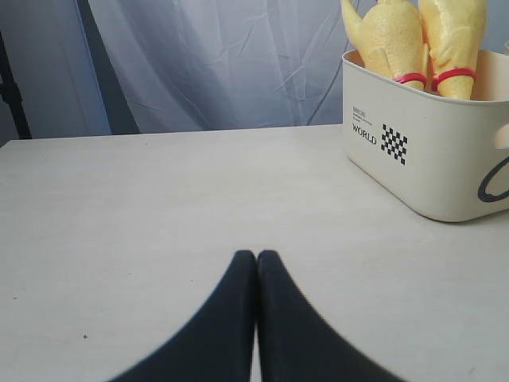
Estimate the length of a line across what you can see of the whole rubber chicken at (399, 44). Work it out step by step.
Physical size: about 8.8 cm
Opposite edges: (353, 44), (426, 44)
Size in pixels = 426 - 353 = 73 px
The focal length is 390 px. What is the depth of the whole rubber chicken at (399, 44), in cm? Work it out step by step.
Depth = focal length * physical size / size in pixels = 390 * 8.8 / 73 = 47.0 cm
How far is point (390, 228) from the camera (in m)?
0.438
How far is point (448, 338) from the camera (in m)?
0.314
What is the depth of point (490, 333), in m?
0.316
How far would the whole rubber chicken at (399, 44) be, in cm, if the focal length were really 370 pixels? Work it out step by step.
Depth = focal length * physical size / size in pixels = 370 * 8.8 / 73 = 44.6 cm
